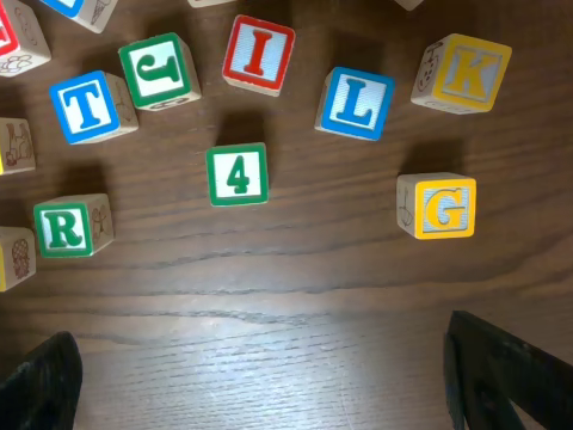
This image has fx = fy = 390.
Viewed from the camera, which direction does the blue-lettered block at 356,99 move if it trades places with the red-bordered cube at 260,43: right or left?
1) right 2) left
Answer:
2)
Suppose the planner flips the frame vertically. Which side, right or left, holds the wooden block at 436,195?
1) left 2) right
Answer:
2)
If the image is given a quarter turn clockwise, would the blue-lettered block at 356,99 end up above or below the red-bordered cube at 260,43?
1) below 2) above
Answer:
1)
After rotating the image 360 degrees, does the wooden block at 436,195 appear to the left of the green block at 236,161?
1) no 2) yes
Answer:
1)
